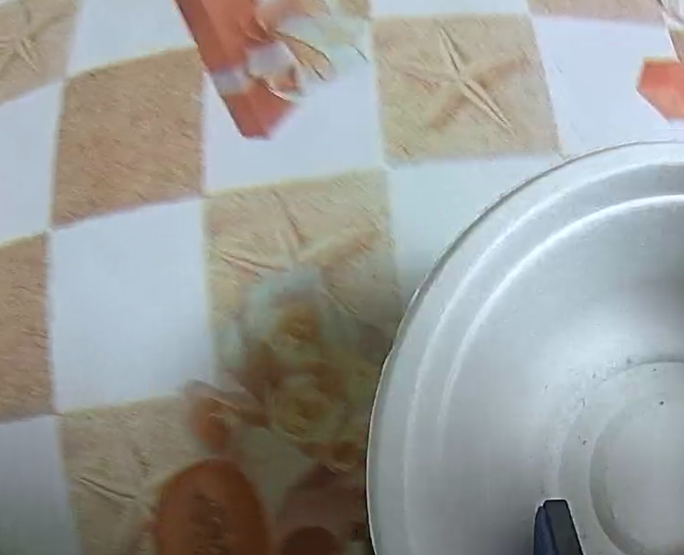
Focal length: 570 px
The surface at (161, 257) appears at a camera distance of 18.5 centimetres.
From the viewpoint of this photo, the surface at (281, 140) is 19.1 centimetres away.
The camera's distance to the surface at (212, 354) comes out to 17.7 centimetres.
